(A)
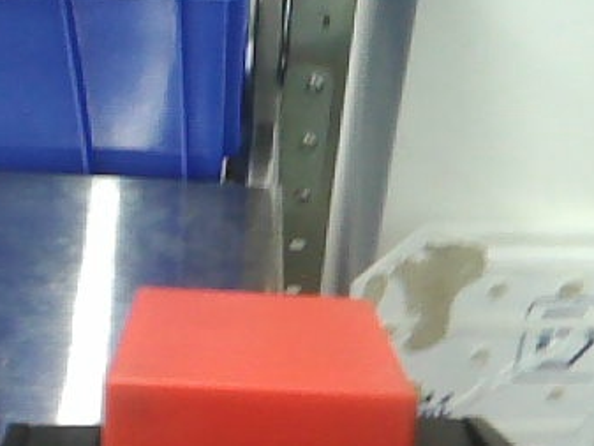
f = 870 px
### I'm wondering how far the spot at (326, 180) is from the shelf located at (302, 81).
0.085 meters

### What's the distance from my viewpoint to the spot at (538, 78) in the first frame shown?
0.738 meters

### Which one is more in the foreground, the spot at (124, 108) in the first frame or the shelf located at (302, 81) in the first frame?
The spot at (124, 108) in the first frame

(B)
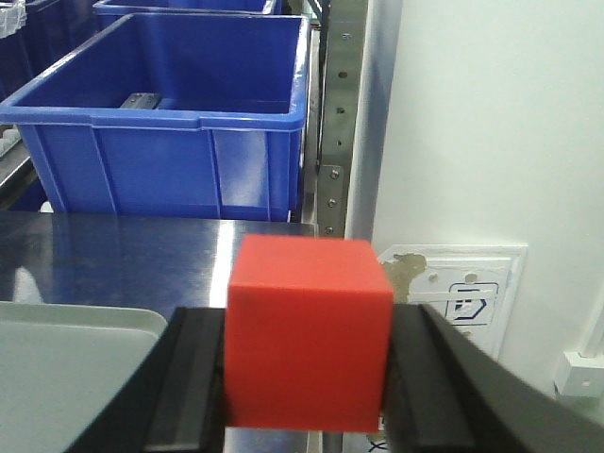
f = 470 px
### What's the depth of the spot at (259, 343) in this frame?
0.093 meters

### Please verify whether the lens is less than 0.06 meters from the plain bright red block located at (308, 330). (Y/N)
N

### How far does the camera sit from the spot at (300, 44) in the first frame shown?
0.632 meters

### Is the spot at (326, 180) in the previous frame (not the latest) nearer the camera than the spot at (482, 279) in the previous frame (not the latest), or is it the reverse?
The spot at (326, 180) in the previous frame (not the latest)

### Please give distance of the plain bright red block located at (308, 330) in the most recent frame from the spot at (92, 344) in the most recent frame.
0.356 meters

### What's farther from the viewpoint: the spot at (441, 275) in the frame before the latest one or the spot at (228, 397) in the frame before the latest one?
The spot at (441, 275) in the frame before the latest one

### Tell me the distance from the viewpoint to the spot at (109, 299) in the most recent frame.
0.445 meters

